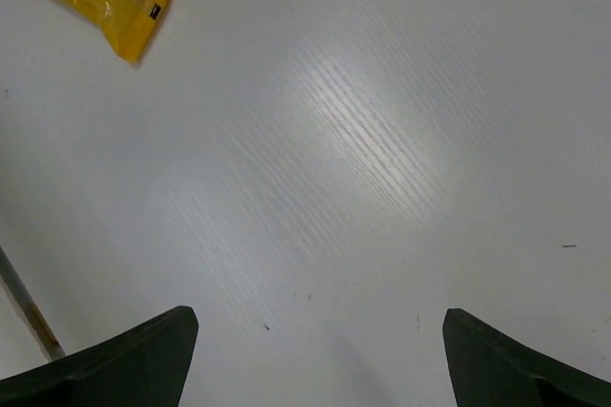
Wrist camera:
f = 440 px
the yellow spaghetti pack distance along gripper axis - 24cm.
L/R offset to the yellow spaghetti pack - 14cm to the left.
